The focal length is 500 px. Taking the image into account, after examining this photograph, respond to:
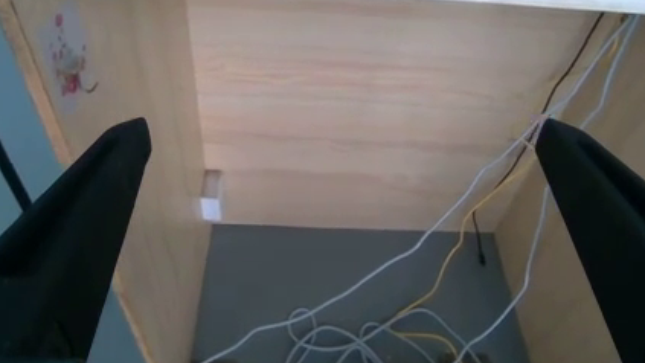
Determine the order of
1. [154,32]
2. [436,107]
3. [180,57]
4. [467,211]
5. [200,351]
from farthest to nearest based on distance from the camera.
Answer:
[467,211] > [200,351] > [436,107] > [180,57] > [154,32]

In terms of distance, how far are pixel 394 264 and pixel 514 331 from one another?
32.9 centimetres

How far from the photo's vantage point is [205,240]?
1.168 meters

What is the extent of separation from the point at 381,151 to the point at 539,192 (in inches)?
14.75

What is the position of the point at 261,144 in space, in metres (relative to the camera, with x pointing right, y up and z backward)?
(-0.130, 0.078, -1.025)

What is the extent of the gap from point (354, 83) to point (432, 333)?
2.140 feet

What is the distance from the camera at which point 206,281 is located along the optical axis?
1217 millimetres

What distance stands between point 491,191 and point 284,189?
0.513m

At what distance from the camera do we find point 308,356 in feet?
3.765

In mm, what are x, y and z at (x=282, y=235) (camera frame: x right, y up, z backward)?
(-108, -144, -1311)

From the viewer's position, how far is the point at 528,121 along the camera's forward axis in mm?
1041

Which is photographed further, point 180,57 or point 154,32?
point 180,57

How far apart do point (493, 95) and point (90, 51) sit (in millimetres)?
771

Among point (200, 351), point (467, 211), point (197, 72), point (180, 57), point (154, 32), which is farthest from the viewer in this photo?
point (467, 211)

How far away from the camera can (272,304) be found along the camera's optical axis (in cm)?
120.4

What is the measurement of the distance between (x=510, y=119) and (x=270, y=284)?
678 mm

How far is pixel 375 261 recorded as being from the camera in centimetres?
129.4

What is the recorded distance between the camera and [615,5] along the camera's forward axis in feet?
1.123

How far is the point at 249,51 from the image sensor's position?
825 mm

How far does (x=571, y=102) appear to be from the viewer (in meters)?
0.980

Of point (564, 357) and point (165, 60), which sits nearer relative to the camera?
point (165, 60)

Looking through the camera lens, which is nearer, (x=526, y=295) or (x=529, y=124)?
(x=529, y=124)

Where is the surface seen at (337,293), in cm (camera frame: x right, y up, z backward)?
(3.5, -27.8, -123.5)
